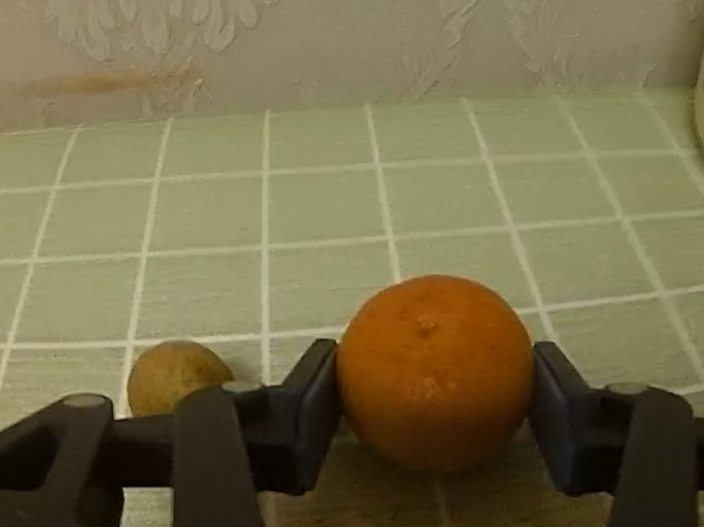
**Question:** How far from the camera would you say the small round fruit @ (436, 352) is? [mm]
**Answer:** About 127 millimeters from the camera.

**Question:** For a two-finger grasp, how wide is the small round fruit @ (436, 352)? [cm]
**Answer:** roughly 3.6 centimeters

